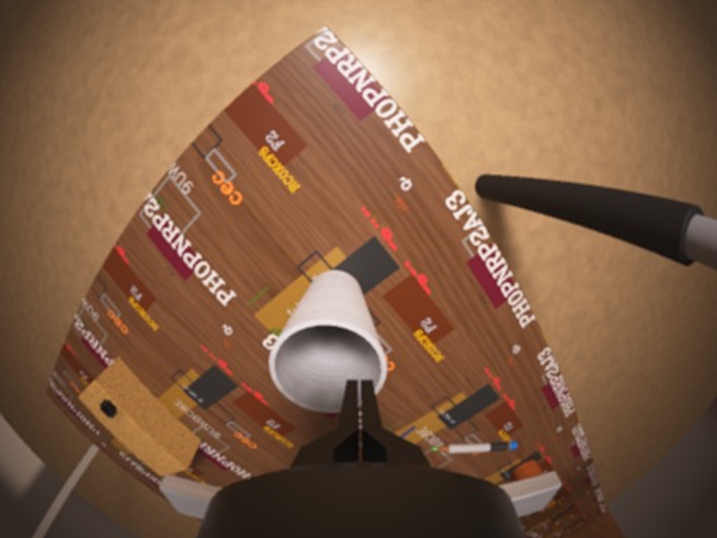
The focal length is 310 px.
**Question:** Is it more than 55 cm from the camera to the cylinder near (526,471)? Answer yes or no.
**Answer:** no

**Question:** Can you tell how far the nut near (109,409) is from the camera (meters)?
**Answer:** approx. 0.235 m

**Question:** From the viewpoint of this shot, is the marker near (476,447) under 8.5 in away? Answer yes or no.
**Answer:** no

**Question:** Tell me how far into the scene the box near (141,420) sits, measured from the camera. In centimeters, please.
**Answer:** approx. 26.4 cm

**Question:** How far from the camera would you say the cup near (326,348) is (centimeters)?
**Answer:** approx. 22.8 cm

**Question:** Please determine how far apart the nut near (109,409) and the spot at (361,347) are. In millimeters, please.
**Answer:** approx. 297 mm

